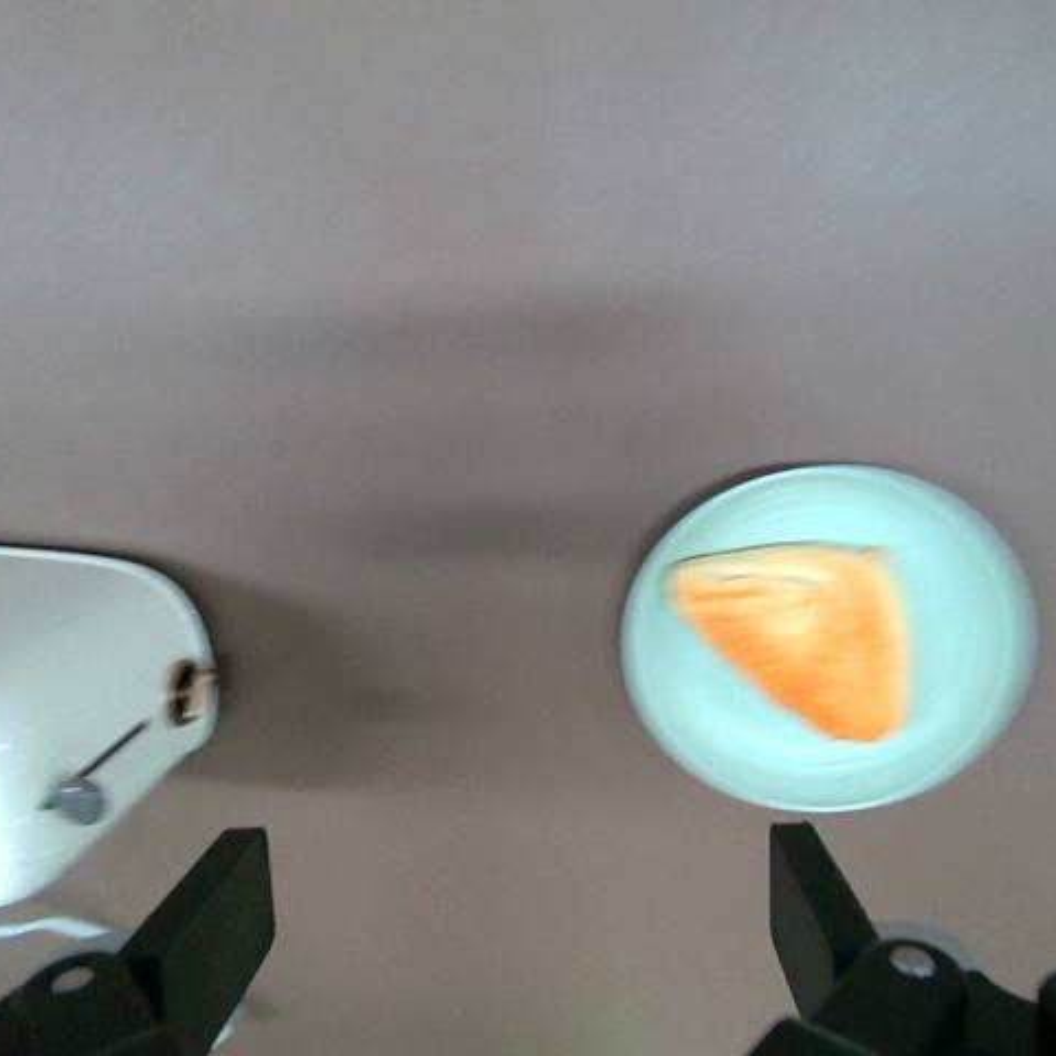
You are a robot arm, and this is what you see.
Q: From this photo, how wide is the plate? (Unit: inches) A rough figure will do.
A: 9 inches
